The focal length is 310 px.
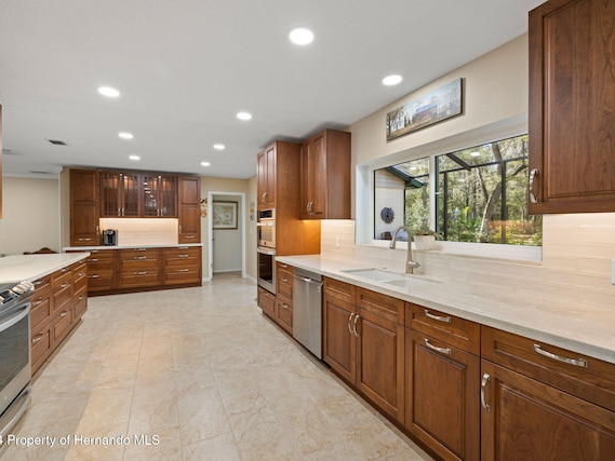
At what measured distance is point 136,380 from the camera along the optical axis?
102 inches

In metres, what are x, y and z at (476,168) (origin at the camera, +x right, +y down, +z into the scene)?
(1.28, -0.47, 2.35)

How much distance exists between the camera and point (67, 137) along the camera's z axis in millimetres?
3940

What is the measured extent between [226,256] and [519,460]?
7515 mm

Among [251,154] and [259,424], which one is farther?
[251,154]

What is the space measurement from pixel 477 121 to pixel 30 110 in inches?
156

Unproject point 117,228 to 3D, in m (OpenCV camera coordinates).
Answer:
(-3.82, -0.04, 6.24)

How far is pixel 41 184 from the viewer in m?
6.89

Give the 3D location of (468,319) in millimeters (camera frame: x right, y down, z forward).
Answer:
(749, 412, 1433)

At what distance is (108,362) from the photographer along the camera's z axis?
2918 mm

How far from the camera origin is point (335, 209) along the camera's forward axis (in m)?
3.41

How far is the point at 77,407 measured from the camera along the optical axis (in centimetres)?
219

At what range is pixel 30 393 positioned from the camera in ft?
7.43

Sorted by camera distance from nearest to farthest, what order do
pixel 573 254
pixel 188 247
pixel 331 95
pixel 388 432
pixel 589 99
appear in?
pixel 589 99 < pixel 573 254 < pixel 388 432 < pixel 331 95 < pixel 188 247

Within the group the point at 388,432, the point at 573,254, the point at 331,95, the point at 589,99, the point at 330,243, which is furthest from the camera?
the point at 330,243

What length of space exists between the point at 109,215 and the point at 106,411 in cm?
474

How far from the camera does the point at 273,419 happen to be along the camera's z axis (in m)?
2.05

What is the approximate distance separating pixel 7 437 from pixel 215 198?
6293 millimetres

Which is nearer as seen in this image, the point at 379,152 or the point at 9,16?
the point at 9,16

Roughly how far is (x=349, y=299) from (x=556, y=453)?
4.58 feet

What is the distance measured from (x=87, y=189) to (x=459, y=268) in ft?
20.9

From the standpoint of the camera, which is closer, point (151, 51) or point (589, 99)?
point (589, 99)

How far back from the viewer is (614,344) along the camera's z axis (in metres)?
1.03
